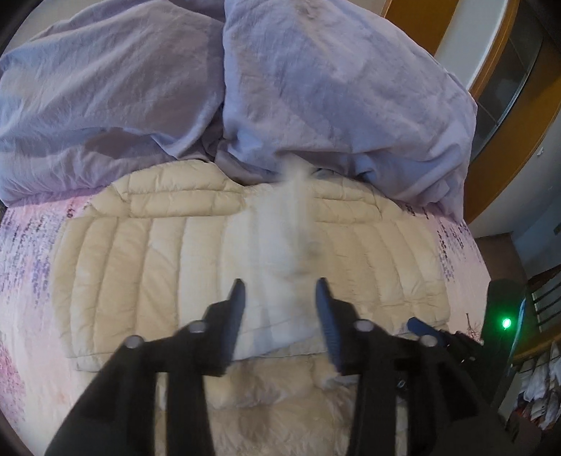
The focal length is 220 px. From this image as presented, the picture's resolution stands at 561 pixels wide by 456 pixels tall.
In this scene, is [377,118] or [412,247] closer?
[377,118]

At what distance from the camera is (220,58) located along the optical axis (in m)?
0.226

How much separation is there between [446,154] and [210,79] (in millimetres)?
406

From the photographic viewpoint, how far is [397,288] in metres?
0.268

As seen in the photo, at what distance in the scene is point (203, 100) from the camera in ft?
0.845

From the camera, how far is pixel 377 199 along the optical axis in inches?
15.04

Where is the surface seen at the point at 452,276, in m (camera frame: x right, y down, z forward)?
(0.357, 0.099, 0.350)

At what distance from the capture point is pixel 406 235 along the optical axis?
318 millimetres

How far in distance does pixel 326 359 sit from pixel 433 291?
7.91 inches

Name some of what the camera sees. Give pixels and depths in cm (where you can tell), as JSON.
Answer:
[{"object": "blurred cream sleeve", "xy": [295, 230]}, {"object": "jacket", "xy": [145, 270], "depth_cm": 21.5}]

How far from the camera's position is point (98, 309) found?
170 millimetres

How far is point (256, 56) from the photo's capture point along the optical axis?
8.34 inches

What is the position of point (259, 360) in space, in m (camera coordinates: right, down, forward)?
(-0.021, 0.132, 0.191)

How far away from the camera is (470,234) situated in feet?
1.515

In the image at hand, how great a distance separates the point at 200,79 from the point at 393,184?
14.74 inches

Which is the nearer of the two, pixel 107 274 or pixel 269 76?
pixel 107 274

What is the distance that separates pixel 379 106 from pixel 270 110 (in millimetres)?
149
